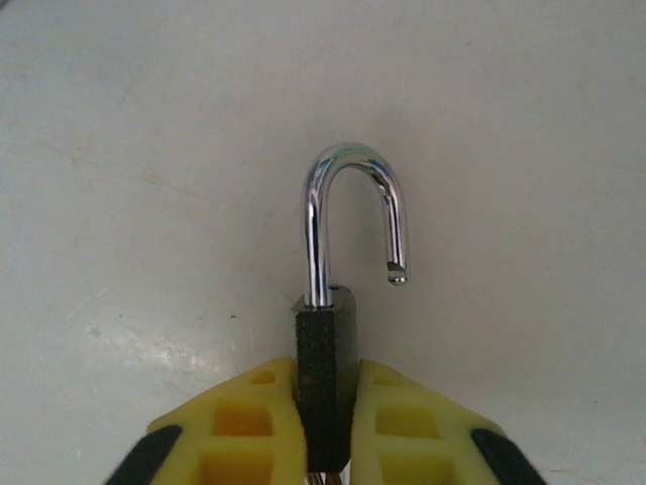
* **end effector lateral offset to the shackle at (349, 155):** Right 0.4 cm
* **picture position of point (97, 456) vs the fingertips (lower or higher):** Lower
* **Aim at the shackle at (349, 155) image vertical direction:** Up
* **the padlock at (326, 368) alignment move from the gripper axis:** Left 0.0 cm, up 1.8 cm
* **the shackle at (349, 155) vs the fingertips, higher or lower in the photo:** Higher
